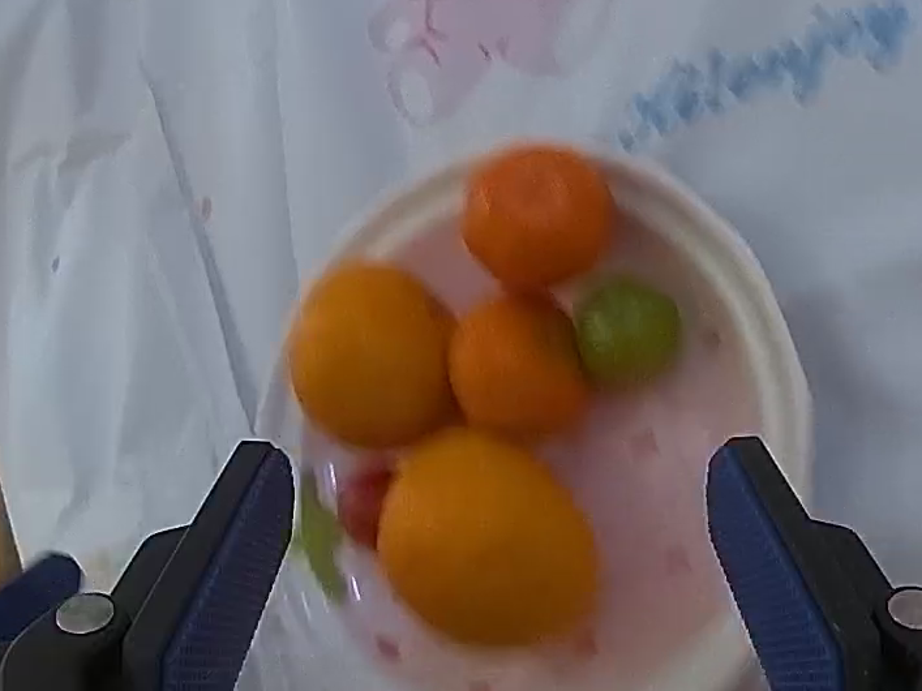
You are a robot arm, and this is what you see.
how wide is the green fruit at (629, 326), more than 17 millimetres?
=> yes
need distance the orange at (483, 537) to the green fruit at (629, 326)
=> They're about 69 millimetres apart.
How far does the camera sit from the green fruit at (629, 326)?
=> That's 217 millimetres.
